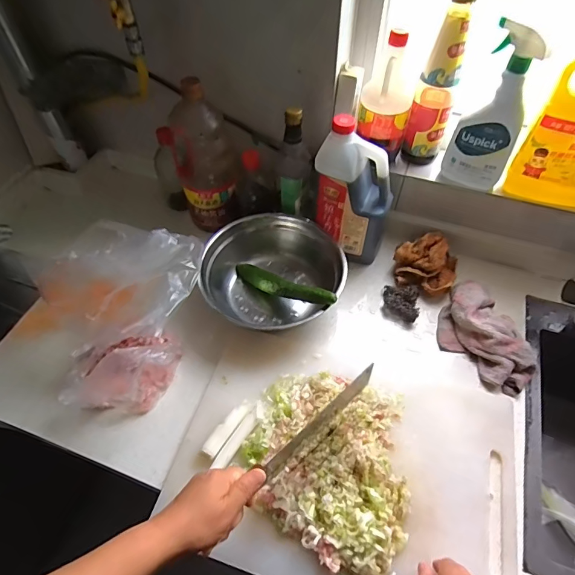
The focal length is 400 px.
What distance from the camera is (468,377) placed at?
0.658 meters

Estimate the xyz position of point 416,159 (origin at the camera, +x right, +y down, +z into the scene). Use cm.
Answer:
(25.2, -25.0, 77.3)

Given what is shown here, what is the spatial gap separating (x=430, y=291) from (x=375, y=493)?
37.9cm

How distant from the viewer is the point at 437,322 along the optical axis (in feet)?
2.367

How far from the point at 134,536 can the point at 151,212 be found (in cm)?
97.5

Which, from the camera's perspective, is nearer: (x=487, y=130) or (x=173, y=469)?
(x=173, y=469)

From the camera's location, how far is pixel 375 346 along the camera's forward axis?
0.704 metres

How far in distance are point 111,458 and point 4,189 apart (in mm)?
700

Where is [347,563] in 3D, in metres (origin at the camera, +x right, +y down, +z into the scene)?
(0.074, 0.338, 0.484)

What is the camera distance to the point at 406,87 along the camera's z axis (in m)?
0.673

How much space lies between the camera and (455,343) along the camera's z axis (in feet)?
2.278

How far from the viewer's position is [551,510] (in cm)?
73.5

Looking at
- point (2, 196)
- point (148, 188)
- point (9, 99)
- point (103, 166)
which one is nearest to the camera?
point (9, 99)

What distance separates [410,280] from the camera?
75.6cm

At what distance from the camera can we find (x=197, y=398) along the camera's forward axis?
626 mm

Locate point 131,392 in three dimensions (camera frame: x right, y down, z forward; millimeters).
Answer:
(-214, 145, 544)

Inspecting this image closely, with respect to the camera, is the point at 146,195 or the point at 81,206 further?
the point at 146,195

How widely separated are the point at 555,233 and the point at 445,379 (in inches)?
17.35

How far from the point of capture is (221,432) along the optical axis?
574 mm

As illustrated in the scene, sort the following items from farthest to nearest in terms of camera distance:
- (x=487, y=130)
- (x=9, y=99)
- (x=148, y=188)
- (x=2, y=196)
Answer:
(x=148, y=188) → (x=2, y=196) → (x=9, y=99) → (x=487, y=130)

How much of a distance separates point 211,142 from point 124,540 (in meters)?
0.593

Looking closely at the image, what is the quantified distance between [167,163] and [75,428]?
1.786 feet
